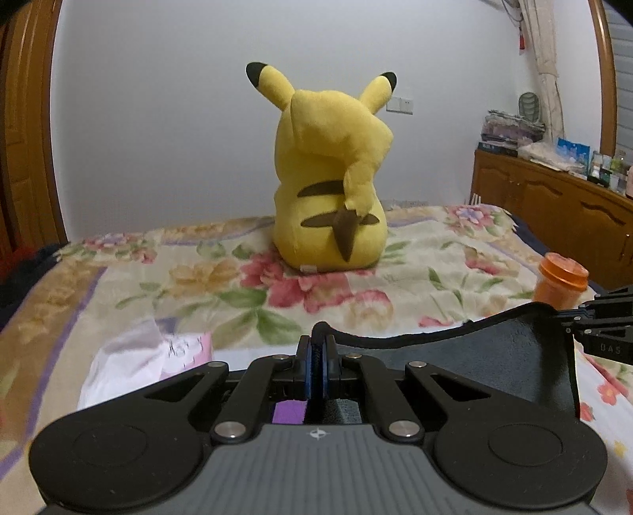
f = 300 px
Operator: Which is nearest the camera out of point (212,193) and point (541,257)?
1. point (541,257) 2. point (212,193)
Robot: 1. point (541,257)
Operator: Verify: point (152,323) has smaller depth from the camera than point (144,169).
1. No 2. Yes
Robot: 2. Yes
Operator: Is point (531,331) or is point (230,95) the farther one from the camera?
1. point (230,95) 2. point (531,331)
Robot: 1. point (230,95)
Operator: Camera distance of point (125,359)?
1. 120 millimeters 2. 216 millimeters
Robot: 2. 216 millimeters
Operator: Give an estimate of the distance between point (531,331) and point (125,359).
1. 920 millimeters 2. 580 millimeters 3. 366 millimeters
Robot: 3. 366 millimeters
